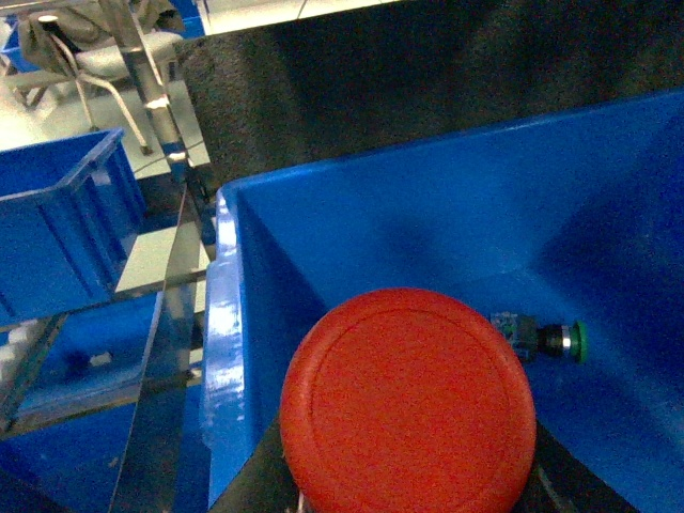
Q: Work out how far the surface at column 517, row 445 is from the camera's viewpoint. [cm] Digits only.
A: 6.4
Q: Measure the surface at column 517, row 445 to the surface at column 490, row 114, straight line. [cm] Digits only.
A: 37.3
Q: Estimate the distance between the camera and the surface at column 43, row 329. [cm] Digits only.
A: 58.2
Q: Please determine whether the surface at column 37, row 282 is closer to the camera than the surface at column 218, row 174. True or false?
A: false
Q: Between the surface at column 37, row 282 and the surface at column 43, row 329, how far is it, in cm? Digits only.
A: 8.0
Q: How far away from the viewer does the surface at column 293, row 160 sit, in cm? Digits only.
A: 36.8
